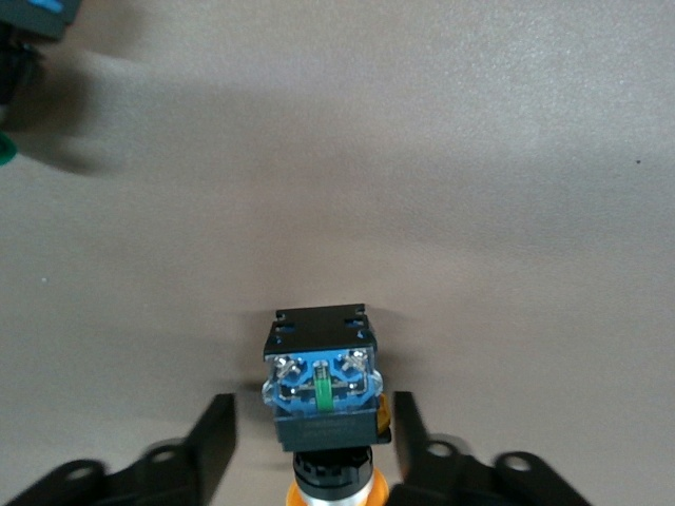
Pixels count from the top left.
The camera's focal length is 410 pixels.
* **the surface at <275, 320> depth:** 5.5 inches
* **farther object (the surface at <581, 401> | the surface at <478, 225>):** the surface at <581, 401>
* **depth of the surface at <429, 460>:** 4.3 inches
